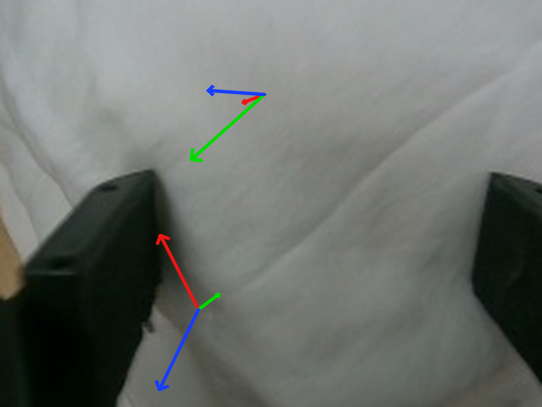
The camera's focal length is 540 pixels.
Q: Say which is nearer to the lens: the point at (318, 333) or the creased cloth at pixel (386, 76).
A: the point at (318, 333)
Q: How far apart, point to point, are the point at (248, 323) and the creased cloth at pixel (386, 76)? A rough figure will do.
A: approx. 0.07 metres
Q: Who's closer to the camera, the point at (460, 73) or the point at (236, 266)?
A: the point at (236, 266)
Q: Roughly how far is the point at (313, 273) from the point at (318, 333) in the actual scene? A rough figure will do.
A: approx. 0.01 metres
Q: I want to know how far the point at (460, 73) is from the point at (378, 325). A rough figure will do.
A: approx. 0.06 metres
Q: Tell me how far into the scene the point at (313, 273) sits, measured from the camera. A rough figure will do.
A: approx. 0.11 metres
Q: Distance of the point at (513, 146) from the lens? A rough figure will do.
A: approx. 0.12 metres
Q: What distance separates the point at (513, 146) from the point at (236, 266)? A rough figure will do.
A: approx. 0.07 metres
